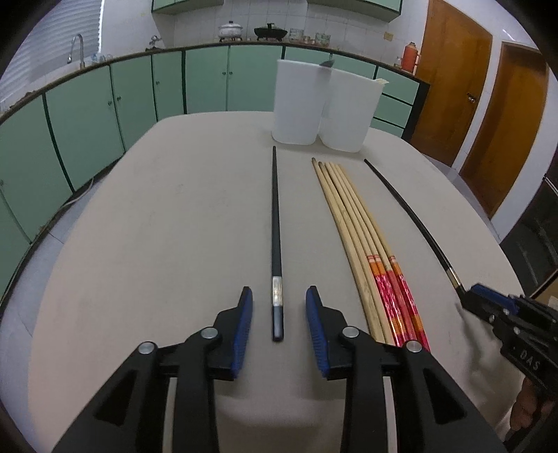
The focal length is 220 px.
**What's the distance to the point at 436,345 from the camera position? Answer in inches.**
Roughly 4.5 inches.

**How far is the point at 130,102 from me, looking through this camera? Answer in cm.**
Roughly 100.5 centimetres.

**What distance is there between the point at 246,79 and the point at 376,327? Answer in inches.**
Roughly 76.7 inches.

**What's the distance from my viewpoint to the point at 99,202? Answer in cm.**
Roughly 17.4 centimetres.

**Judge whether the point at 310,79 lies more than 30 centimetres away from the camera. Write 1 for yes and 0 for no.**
0

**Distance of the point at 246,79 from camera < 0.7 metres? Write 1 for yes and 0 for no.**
0

